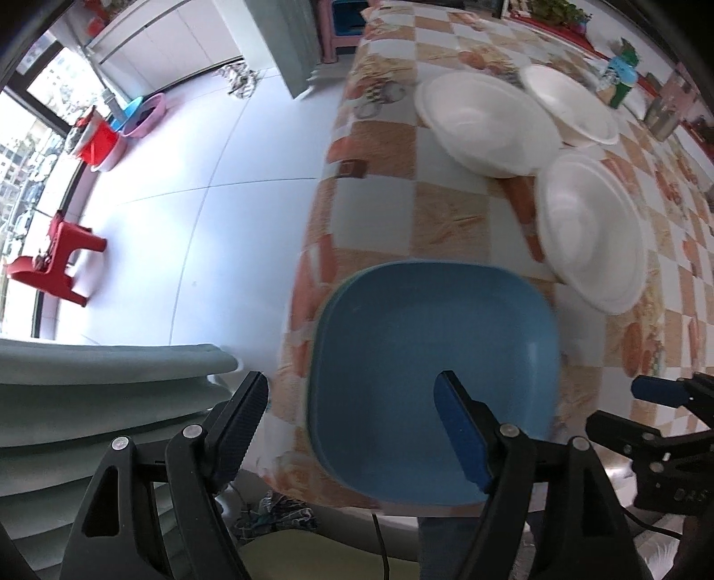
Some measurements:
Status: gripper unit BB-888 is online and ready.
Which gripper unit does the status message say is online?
The gripper unit that is online is BB-888.

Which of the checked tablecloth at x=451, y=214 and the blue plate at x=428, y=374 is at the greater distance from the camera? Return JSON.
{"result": "checked tablecloth"}

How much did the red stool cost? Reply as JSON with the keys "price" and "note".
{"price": null, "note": "The price can't be told from the photo."}

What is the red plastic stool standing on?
The tiled floor

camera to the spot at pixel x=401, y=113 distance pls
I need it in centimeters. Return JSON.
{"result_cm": 21.8}

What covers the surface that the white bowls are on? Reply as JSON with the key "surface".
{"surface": "a checked tablecloth"}

